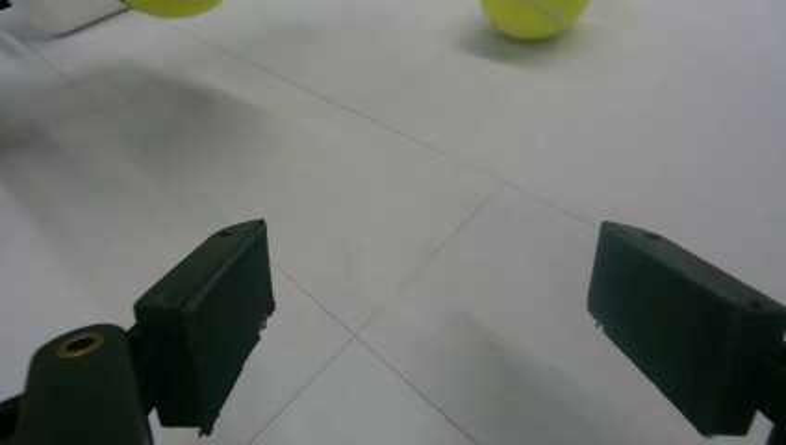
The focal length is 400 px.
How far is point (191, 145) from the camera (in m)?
0.23
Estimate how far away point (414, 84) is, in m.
0.24
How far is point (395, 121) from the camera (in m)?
0.22
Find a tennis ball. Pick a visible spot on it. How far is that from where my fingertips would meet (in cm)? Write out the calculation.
Where the fingertips would meet: pixel (424, 245), depth ≈ 11.2 cm
Tennis ball: pixel (527, 19), depth ≈ 22.4 cm
Ahead = object depth - fingertip depth = 22.4 - 11.2 = 11.2 cm
Right of the fingertips ≈ 6.7 cm
Down from the fingertips ≈ -12.0 cm
Distance = √(ahead² + right² + down²) = √(11.2² + 6.7² + (-12.0)²) = 17.7 cm
